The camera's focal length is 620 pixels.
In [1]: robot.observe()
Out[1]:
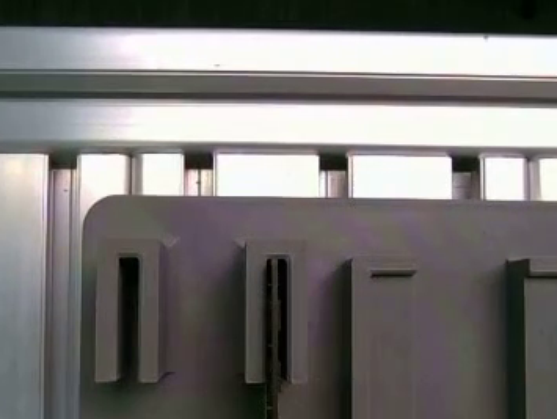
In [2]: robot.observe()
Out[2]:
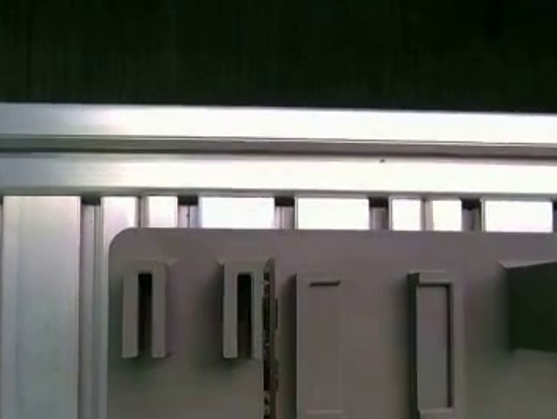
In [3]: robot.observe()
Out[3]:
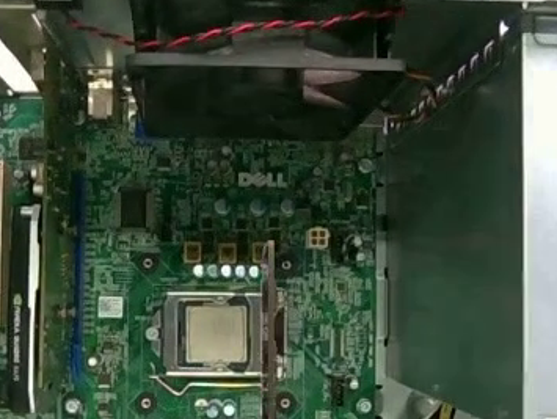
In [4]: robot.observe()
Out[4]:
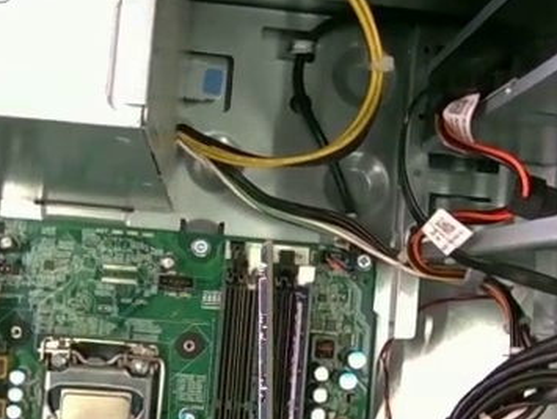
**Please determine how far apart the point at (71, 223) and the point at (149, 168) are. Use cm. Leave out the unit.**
10.6

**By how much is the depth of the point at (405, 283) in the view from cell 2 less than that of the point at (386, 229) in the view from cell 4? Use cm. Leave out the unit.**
4.0

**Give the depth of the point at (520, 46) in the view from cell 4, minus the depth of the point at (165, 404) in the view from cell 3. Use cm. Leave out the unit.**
-10.7

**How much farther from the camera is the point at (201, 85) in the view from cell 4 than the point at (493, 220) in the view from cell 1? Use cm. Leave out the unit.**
11.1

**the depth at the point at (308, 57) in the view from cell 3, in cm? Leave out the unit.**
20.6

